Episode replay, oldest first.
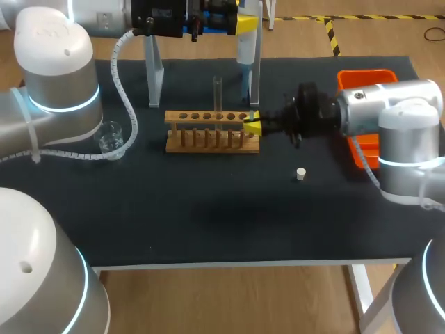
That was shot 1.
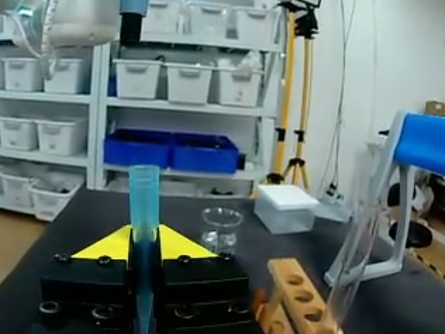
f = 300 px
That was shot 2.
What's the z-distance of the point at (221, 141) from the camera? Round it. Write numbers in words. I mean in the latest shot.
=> Two hundred twenty-three centimetres.
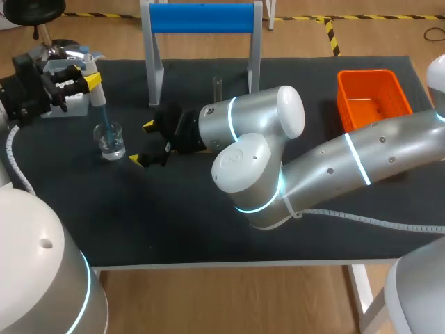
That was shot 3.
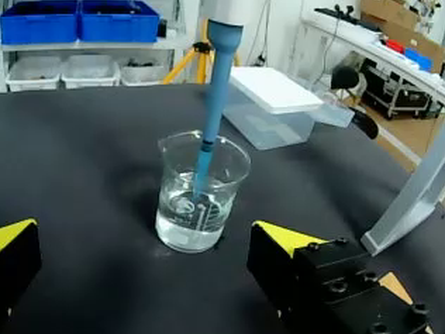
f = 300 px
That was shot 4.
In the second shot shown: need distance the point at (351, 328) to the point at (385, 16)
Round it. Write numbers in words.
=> Three hundred eighteen centimetres.
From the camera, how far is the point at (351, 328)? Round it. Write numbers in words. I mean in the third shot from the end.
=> Thirty-two centimetres.
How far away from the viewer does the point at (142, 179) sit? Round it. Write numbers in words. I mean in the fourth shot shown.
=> Thirty centimetres.
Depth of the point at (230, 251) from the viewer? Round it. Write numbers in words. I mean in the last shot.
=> Twenty-five centimetres.
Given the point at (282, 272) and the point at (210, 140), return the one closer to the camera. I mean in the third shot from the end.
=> The point at (282, 272).
